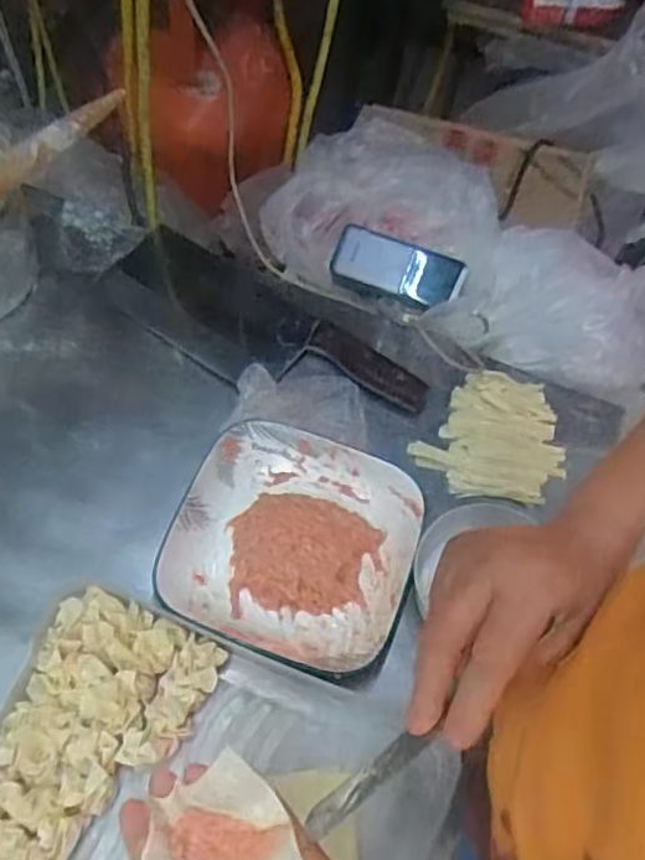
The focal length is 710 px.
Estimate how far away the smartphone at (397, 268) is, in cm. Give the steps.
Edges: (334, 250), (457, 291)
Physical size across the line of sight ~ 12.9 cm
Apparent size = sqrt((457 - 334)**2 + (291 - 250)**2) = 130 px
Distance = focal length * physical size / apparent size = 710 * 12.9 / 130 = 70.5 cm
